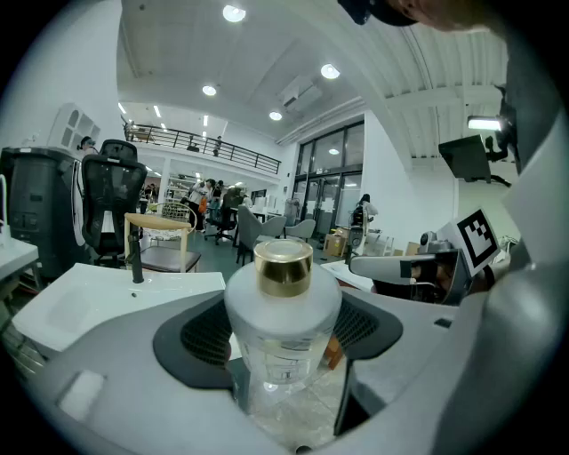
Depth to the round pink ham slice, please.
I can't find the round pink ham slice in this picture.
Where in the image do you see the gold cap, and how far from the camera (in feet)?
(283,266), 0.2 feet
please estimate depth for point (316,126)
Roughly 15.6 feet.
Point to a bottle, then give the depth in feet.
(283,311), 0.2 feet
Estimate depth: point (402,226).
Roughly 8.1 feet.
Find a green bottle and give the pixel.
I can't tell, because I don't see any green bottle.
